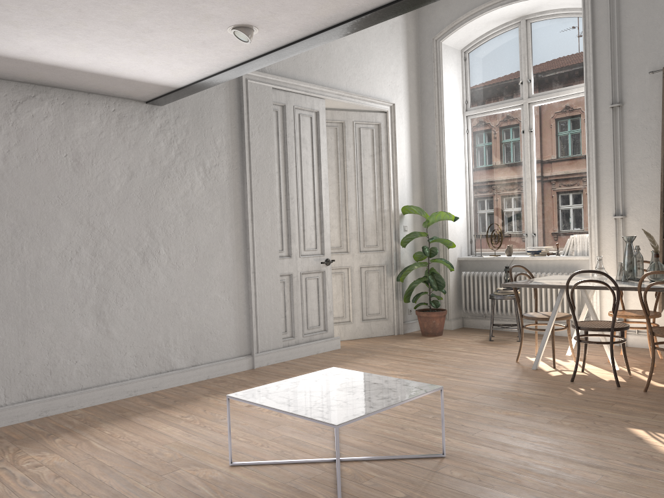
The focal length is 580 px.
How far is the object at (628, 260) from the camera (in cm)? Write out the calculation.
Edge pixels: (629, 235), (628, 280)
Physical size ≈ 39.1 cm
Apparent size = √((629 - 628)² + (280 - 235)²) = 45 px
Depth = focal length · physical size / apparent size = 580 · 39.1 / 45 = 504.0 cm
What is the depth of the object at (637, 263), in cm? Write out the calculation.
Edge pixels: (638, 245), (638, 280)
Physical size ≈ 30.1 cm
Apparent size = 280 - 245 = 35 px
Depth = focal length · physical size / apparent size = 580 · 30.1 / 35 = 498.8 cm
